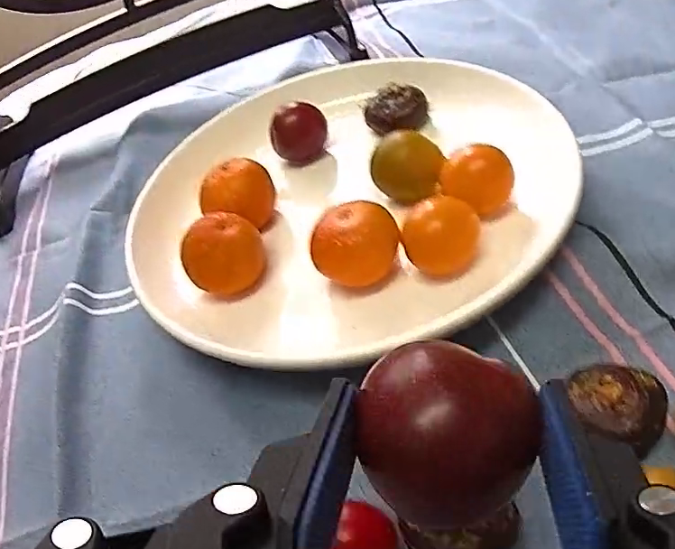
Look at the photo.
Is the spot at (20, 343) farther from the camera than the spot at (193, 544)?
A. Yes B. No
Answer: A. Yes
whats closer to the camera the spot at (331, 111) or the spot at (531, 244)
A. the spot at (531, 244) B. the spot at (331, 111)
Answer: A. the spot at (531, 244)
Depth of the spot at (152, 286) from the viewer?
A. 505mm B. 273mm
Answer: B. 273mm
Can you tell if the spot at (262, 444) is more than 500mm away from the camera?
A. No B. Yes
Answer: A. No
Looking at this photo, what's the depth of the spot at (326, 267)?
A. 467mm B. 140mm C. 256mm
Answer: C. 256mm
